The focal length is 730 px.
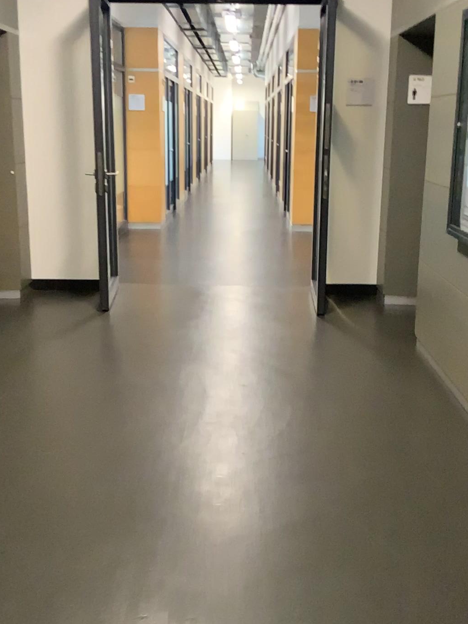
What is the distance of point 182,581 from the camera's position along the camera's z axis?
2.36 m

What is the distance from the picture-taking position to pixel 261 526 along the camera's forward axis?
2.67 metres

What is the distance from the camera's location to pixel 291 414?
3667 millimetres

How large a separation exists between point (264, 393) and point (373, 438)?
73 cm

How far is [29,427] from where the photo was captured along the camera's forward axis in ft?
11.4

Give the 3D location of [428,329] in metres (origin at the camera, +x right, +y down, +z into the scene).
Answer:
(1.20, 0.10, 4.49)

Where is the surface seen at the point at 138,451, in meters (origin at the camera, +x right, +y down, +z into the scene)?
(-0.42, 0.61, 3.24)

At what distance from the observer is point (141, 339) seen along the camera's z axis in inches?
189

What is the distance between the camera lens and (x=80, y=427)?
3.47 m

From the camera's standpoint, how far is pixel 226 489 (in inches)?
115

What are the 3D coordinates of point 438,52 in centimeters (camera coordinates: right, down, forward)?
(117, -148, 406)

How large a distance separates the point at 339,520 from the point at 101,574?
0.88 m

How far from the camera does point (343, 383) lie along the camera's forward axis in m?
4.09

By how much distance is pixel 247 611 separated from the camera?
2222 mm
